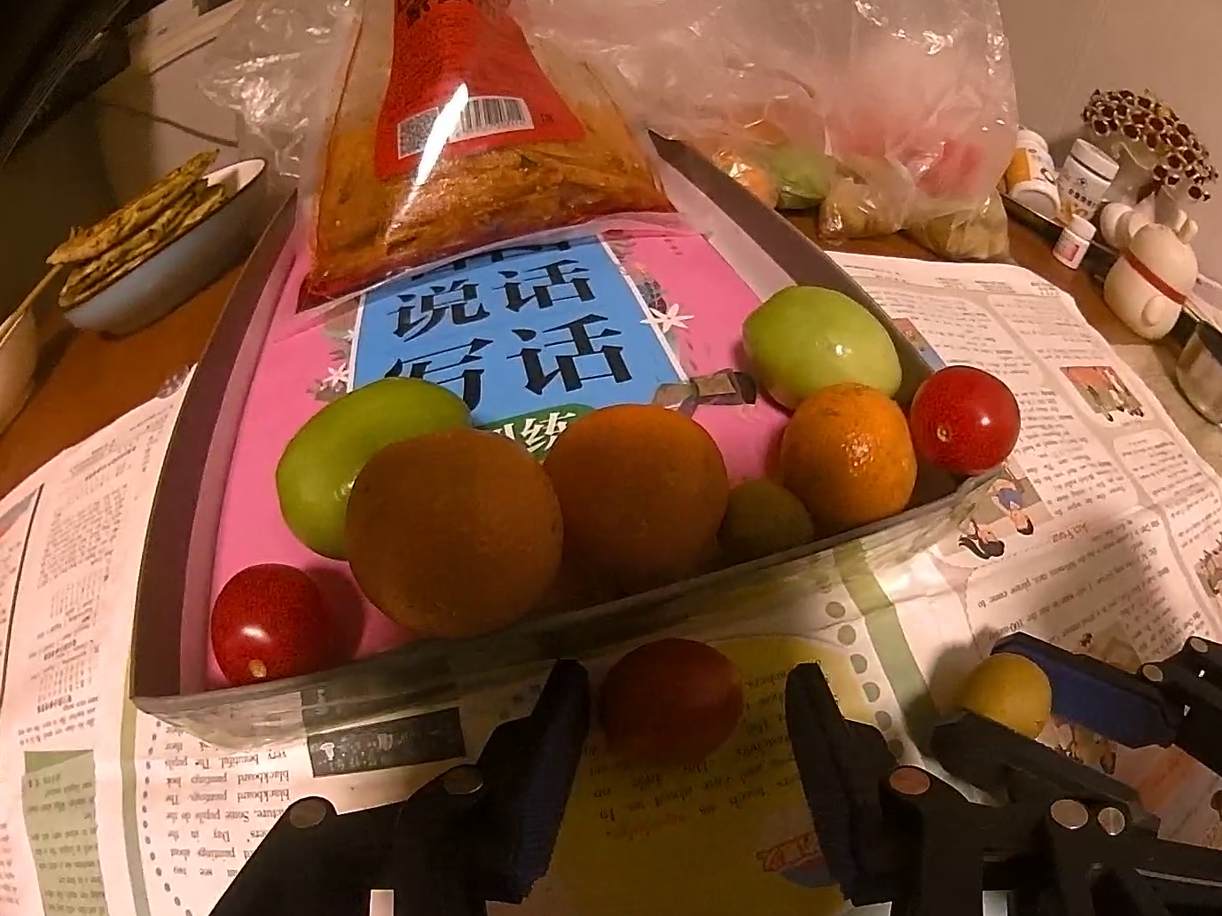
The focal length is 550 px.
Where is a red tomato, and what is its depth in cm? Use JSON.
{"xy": [674, 697], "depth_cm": 10.4}
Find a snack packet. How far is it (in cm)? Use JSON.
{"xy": [466, 132], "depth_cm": 17.1}
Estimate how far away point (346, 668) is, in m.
0.083
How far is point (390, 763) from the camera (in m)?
0.108
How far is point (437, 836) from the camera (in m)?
0.063
